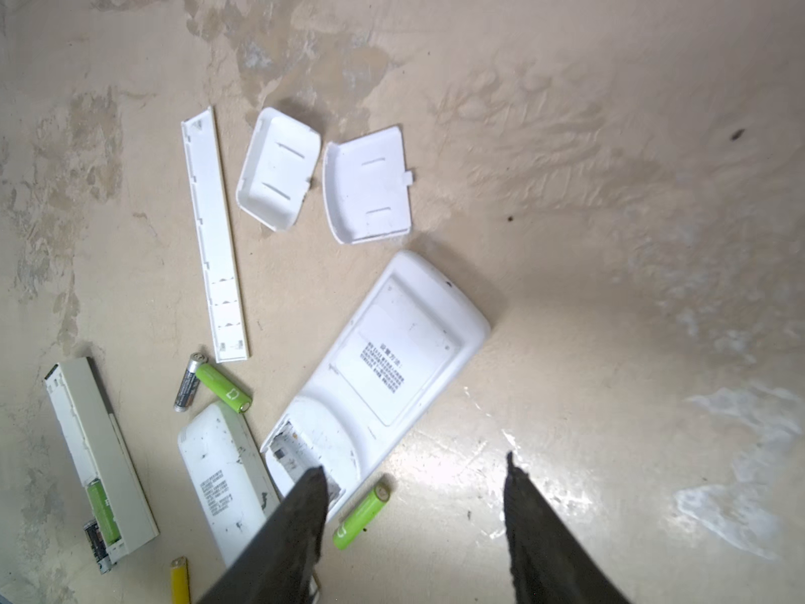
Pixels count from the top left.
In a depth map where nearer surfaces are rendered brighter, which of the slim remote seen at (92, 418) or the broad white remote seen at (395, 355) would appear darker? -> the slim remote
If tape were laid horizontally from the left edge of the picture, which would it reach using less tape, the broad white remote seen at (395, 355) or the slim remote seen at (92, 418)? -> the slim remote
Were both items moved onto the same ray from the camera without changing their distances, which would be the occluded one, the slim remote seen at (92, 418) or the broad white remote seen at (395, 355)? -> the slim remote
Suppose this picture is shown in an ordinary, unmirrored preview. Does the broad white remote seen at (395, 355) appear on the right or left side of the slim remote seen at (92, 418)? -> right
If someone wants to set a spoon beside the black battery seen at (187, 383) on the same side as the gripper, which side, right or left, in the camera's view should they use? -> right
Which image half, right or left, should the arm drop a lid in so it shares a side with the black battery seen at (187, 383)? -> left
